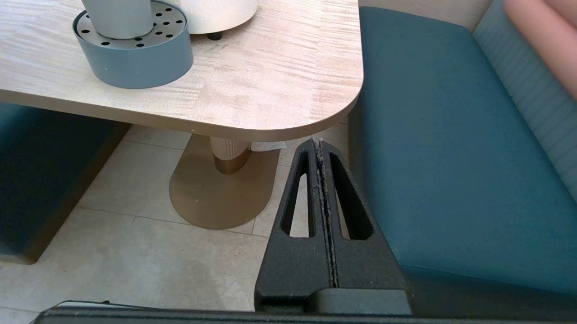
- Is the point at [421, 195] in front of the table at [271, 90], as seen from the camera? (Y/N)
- N.
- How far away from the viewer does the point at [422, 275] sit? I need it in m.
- Estimated at 0.594m.
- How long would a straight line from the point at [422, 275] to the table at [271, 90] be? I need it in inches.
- 19.6in or so.
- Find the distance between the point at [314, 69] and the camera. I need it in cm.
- The depth is 40.1cm.
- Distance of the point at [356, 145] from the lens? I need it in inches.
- About 34.8in from the camera.
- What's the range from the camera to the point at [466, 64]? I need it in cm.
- Looks like 103.6cm.
